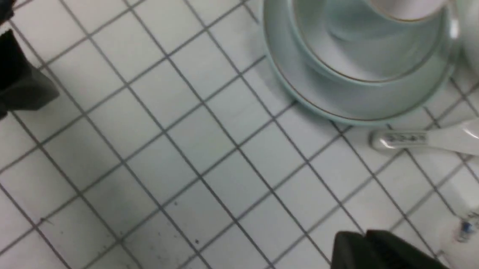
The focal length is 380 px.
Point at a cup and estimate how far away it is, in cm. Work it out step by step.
Position in the image: (360, 19)
Opposite edges: (325, 20), (428, 20)
Apparent size = 428 - 325 = 103 px
Real size ≈ 7.3 cm
Distance from the camera = focal length * real size / apparent size = 380 * 7.3 / 103 = 26.9 cm
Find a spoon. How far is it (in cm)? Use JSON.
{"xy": [462, 138], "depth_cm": 34.8}
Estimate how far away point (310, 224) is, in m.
0.325
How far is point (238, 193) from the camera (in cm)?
31.5
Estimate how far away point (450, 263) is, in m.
0.346
